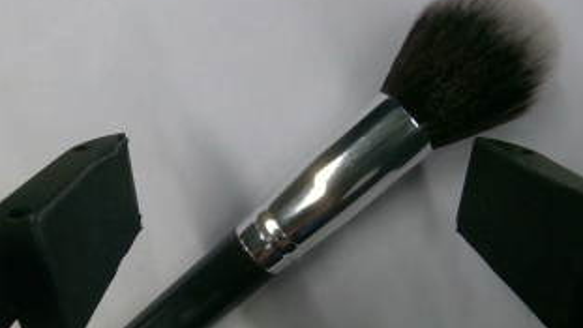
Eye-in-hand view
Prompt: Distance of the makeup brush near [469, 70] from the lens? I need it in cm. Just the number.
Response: 8.9

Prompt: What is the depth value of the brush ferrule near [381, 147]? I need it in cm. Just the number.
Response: 9.7

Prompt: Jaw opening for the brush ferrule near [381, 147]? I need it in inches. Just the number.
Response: 0.7

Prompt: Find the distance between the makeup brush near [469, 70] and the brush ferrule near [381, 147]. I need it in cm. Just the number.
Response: 2.5

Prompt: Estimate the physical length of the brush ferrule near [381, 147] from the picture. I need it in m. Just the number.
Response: 0.052

